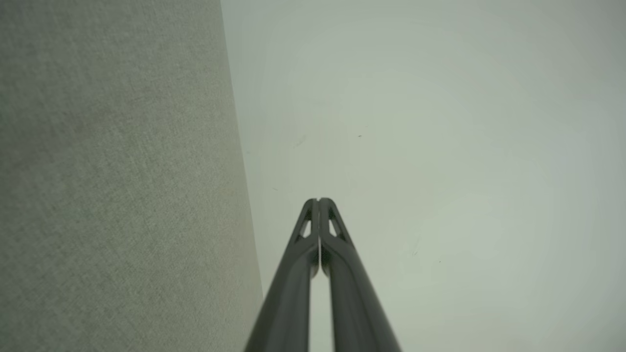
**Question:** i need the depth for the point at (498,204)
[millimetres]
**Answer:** It's roughly 626 mm from the lens.

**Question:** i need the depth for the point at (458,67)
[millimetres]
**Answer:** Maybe 507 mm.

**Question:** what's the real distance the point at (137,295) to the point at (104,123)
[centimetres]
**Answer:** I get 11.2 cm.

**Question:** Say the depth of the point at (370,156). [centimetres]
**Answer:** Roughly 63.6 cm from the viewpoint.

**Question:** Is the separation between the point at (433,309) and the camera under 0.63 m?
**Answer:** No

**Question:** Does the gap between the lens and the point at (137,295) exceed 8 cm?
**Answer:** Yes

